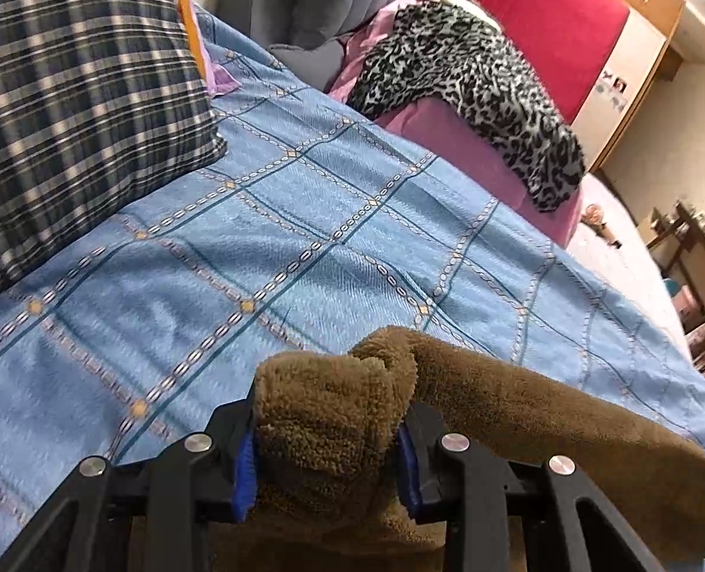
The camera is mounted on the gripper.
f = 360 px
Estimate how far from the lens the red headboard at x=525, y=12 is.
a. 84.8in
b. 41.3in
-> a
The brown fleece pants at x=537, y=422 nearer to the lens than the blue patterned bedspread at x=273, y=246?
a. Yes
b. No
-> a
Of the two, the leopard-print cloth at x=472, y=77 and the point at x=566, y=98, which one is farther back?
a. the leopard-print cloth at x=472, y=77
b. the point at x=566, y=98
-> b
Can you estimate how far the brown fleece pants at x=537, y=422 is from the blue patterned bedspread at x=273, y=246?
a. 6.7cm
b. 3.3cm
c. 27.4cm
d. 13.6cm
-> c
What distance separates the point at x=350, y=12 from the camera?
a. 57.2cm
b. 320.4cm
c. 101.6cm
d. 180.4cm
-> c
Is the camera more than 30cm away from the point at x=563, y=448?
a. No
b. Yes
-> a
